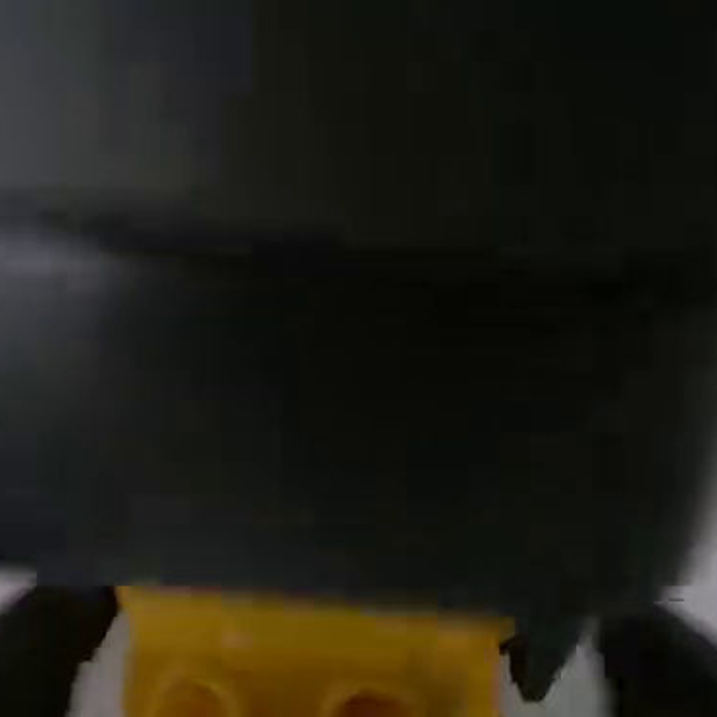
how much sideways and how much vertical for the gripper to target the yellow block
Measure in millimeters.
=> 8 to the left; 1 down
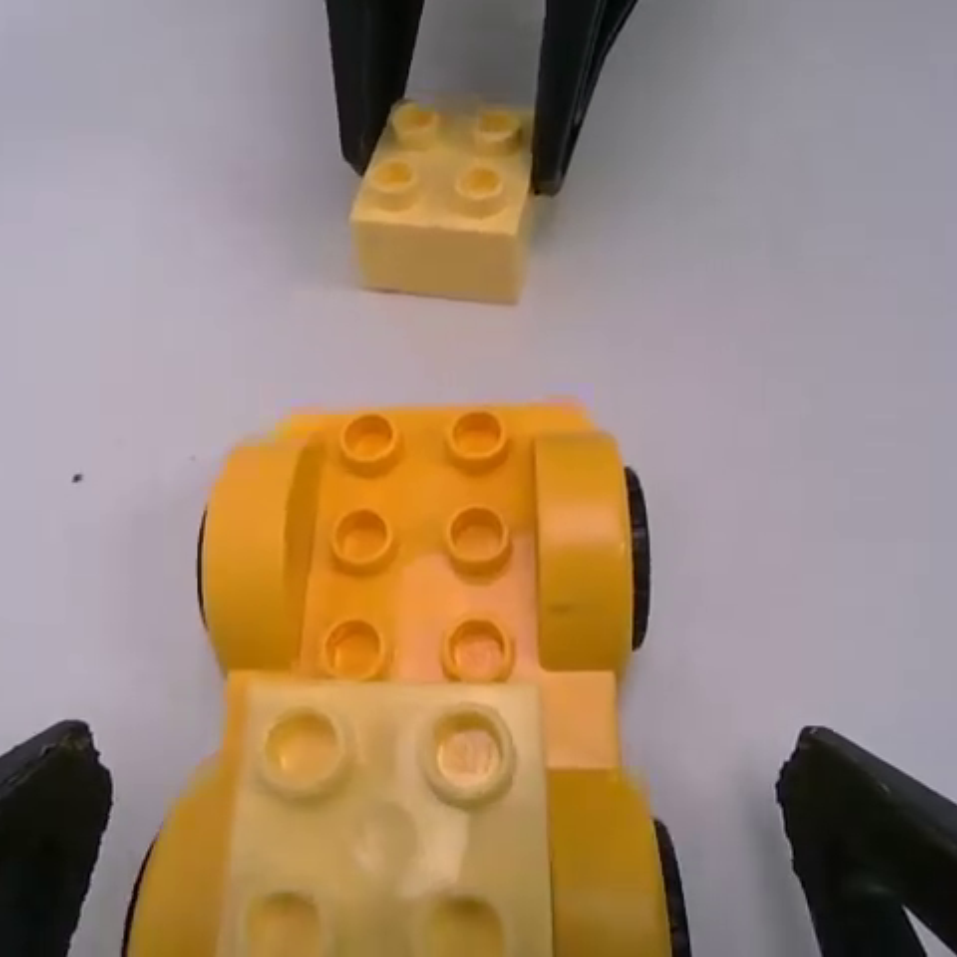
how much sideways and how much vertical for the gripper to target the yellow studded block located at 443,204
Measure in millimeters.
=> 1 to the right; 56 up
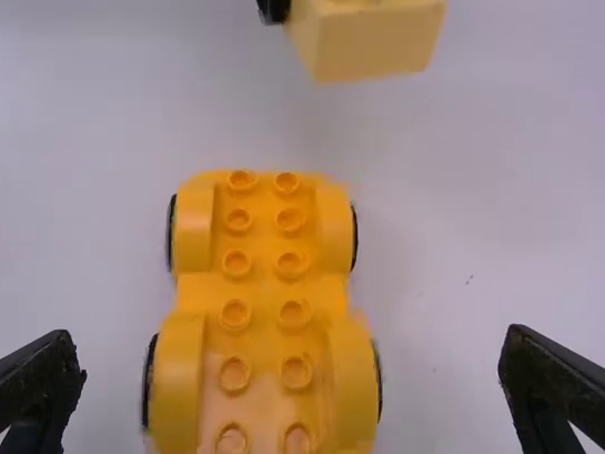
how much sideways and how much vertical for the gripper to target the block located at 365,20
Measure in millimeters.
=> 17 to the right; 65 up
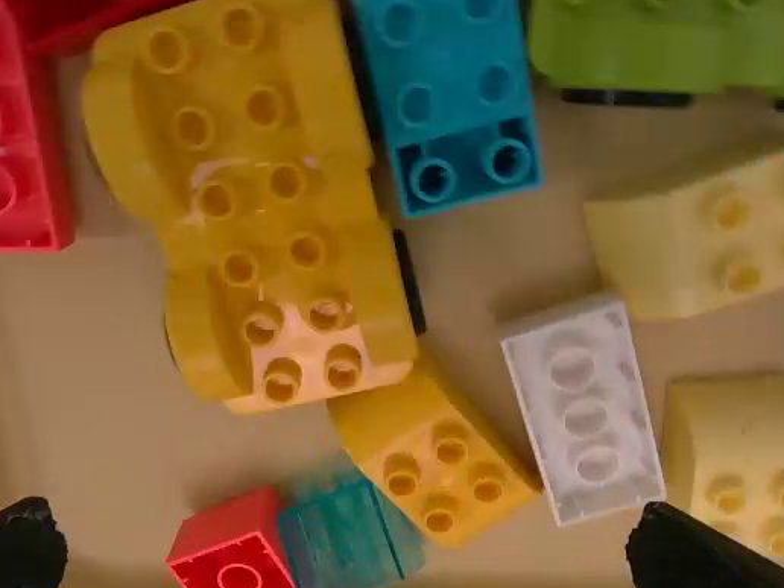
how much sideways and how much vertical for the gripper to target the pale yellow block located at 711,236
Measure in millimeters.
=> 84 to the right; 30 up
